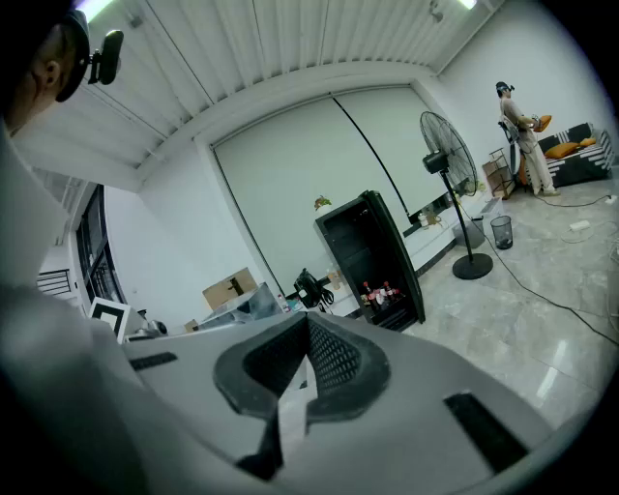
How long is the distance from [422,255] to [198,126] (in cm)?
295.8

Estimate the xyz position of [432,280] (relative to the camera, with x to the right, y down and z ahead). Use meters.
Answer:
(1.274, 0.389, 1.215)

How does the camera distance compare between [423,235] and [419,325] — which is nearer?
[419,325]

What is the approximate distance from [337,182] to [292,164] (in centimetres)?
53.6

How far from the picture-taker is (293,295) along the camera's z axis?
5.148 ft

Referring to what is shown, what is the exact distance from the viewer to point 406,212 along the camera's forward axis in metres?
1.569

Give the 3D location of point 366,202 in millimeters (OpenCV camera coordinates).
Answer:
(368, -264, 891)

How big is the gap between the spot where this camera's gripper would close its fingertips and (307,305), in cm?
130.1

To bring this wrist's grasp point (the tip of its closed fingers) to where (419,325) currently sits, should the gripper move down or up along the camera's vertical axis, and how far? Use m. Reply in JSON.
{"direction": "down", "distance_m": 0.573}

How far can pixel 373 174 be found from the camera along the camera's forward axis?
154.7 centimetres

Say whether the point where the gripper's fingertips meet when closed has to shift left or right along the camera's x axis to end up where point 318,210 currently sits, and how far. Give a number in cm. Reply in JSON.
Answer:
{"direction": "right", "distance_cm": 7.5}

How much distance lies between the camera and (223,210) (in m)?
1.313

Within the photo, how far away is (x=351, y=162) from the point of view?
153.4cm

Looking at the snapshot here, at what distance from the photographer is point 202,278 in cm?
130.5

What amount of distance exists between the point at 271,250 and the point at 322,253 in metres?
0.554

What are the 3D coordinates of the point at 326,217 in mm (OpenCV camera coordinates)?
(106, -161, 884)

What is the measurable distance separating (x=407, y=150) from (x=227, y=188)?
235.5 centimetres

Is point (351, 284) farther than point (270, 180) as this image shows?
No

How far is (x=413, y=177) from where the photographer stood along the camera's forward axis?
155.9 cm

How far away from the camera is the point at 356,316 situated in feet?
4.489

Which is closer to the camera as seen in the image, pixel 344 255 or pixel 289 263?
pixel 344 255

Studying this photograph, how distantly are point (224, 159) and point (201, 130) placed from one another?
0.476m

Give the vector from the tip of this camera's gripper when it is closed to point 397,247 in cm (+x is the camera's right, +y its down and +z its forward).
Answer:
(57.9, -2.2, 74.9)

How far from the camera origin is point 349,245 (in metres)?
1.206

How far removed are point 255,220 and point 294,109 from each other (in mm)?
1558
